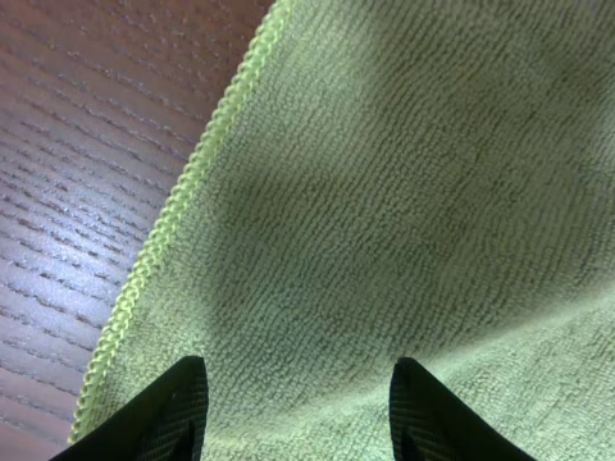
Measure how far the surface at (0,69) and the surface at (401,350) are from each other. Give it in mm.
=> Around 125 millimetres
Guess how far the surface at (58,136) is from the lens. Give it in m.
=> Around 0.097 metres
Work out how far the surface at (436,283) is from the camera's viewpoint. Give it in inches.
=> Around 4.7 inches
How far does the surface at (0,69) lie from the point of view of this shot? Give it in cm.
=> Around 9.2 centimetres
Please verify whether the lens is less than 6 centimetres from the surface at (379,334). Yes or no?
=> No
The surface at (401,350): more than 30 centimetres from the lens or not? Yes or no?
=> No
